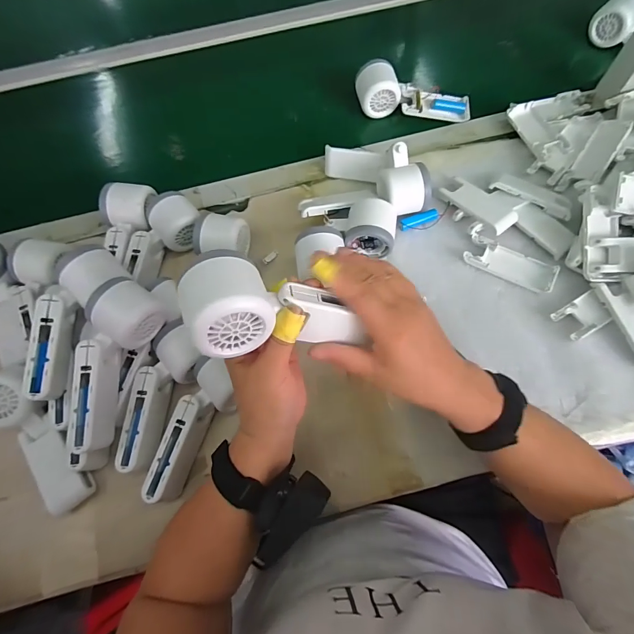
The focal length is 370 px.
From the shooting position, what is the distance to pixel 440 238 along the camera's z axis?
47.2 centimetres

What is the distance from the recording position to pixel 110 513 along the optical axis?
0.375 metres

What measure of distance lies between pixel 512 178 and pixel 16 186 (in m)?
1.185

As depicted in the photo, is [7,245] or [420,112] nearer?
[7,245]

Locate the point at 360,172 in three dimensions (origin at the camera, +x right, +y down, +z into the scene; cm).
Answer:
(5.7, -19.0, 48.5)

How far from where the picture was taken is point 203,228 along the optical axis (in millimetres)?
435

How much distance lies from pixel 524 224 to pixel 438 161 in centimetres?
13.8

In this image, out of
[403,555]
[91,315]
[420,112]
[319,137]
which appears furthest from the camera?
[319,137]

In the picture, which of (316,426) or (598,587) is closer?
(598,587)

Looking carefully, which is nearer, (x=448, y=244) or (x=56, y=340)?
(x=56, y=340)

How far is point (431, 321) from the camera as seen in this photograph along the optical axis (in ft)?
0.966

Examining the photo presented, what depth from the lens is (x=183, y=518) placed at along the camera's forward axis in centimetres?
32.6

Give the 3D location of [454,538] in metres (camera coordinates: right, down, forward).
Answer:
(0.161, 0.261, 0.436)

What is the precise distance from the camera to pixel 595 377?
0.399 metres

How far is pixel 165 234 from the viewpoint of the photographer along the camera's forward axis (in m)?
0.452

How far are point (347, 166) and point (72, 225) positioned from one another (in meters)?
0.380

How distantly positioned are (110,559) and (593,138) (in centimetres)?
73.8

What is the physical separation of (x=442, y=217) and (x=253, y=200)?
9.96 inches

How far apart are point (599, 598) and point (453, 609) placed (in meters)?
0.096

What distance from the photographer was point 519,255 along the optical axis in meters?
0.451

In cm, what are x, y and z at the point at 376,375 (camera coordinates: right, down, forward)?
(4.6, 4.5, 28.5)

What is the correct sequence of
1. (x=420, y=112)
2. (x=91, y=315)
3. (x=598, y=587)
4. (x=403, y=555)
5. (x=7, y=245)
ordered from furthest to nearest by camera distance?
(x=420, y=112)
(x=7, y=245)
(x=403, y=555)
(x=91, y=315)
(x=598, y=587)

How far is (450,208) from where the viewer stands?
47.9 cm
